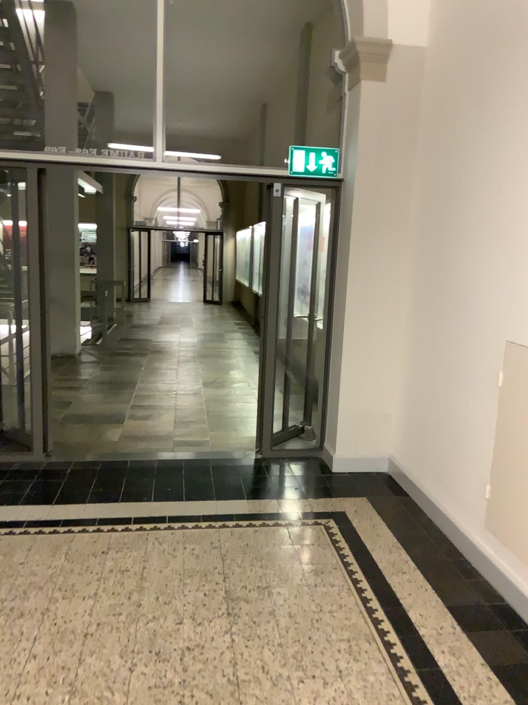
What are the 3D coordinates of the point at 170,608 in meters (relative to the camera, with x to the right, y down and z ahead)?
(-0.41, 1.18, 2.61)

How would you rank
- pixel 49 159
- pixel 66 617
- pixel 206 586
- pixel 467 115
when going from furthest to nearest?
pixel 49 159 → pixel 467 115 → pixel 206 586 → pixel 66 617

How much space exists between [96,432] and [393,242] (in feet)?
9.37

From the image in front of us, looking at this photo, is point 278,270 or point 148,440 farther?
point 148,440

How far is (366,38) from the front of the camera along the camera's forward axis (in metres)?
3.80

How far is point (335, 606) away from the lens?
2.68m

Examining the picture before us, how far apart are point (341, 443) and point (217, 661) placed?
2218 millimetres

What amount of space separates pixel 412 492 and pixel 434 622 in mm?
1388

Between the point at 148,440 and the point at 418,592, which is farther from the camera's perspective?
the point at 148,440

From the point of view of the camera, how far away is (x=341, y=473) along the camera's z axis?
14.0 ft

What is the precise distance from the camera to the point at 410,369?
418cm

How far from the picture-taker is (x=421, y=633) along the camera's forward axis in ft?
8.23

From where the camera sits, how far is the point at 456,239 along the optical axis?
342cm

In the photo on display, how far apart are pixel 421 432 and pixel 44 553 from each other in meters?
2.43

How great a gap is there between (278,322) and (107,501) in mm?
1747

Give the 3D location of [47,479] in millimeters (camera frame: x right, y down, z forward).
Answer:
(-1478, 918, 3982)

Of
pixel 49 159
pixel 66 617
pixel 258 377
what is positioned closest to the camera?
pixel 66 617

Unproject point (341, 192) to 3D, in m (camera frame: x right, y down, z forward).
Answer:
(0.55, -1.06, 4.08)

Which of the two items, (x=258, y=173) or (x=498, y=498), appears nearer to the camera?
(x=498, y=498)

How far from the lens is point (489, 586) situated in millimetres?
2873

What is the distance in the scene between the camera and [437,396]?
12.0 ft

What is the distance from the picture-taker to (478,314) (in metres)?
3.13

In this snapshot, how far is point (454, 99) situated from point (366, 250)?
3.62ft
